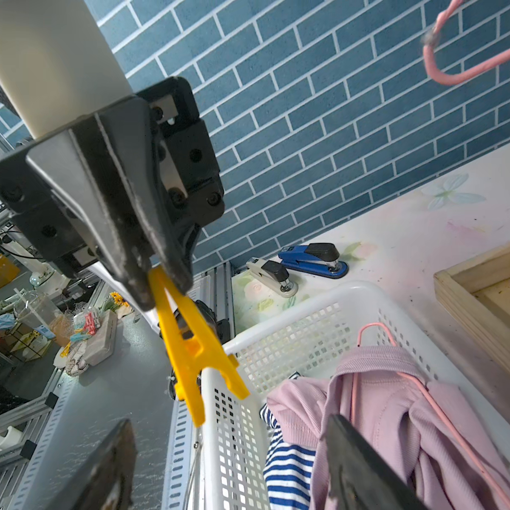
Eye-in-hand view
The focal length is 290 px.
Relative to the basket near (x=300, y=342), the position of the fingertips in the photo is lower.
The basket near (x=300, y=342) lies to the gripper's right.
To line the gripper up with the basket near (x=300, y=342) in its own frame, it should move 10.9 cm to the right and 19.3 cm down.
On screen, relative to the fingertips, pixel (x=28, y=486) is lower.
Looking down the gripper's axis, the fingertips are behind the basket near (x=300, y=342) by 26.3 cm.
